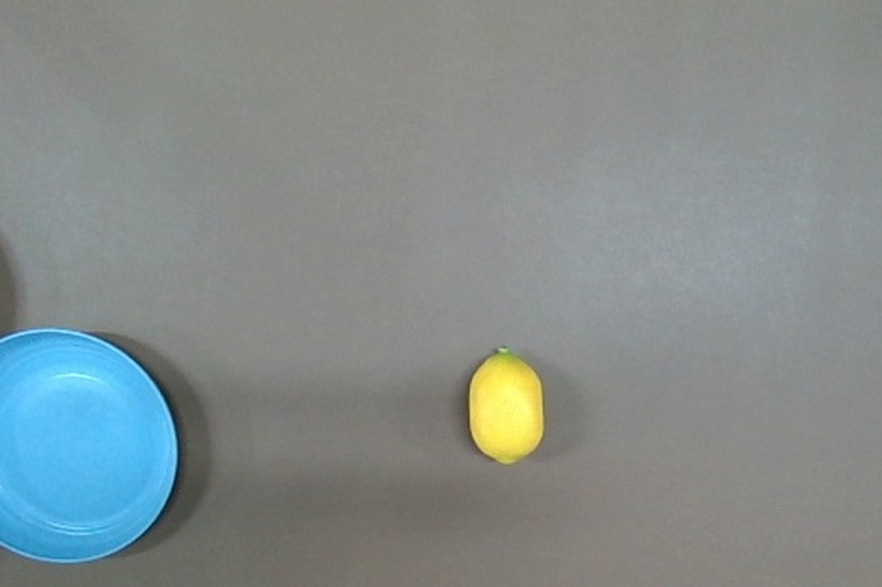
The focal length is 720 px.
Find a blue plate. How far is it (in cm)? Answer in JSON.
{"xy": [62, 427], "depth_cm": 60.4}
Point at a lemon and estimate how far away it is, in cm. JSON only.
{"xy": [504, 386], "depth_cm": 54.6}
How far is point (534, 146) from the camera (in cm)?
59.1
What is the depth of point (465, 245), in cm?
59.9
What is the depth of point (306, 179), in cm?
59.5
